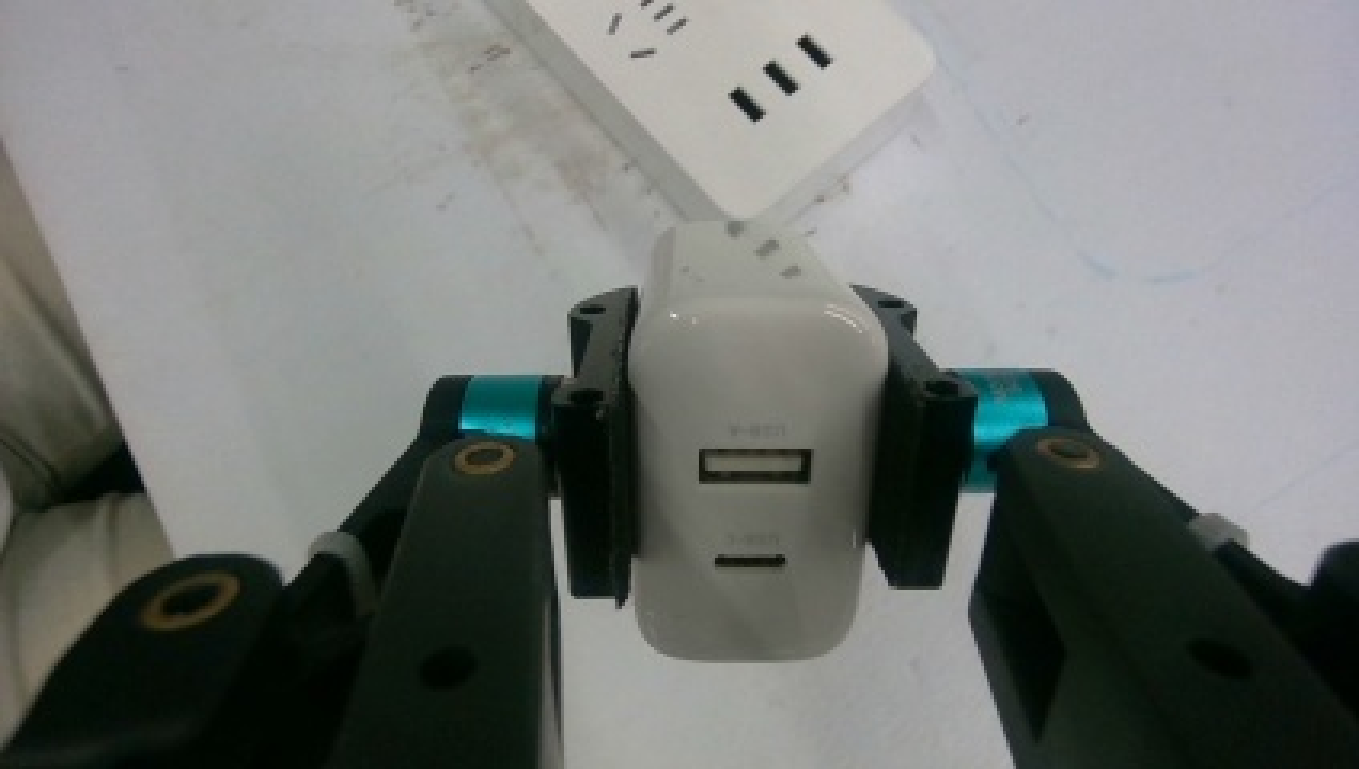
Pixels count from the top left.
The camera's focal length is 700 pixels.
A gripper closing on the white USB charger located at (754, 446) needs an opening of about 31 mm.
The estimated depth of the white USB charger located at (754, 446) from the camera is 90 mm.
The span of the white USB charger located at (754, 446) along its longest direction is 62 mm.
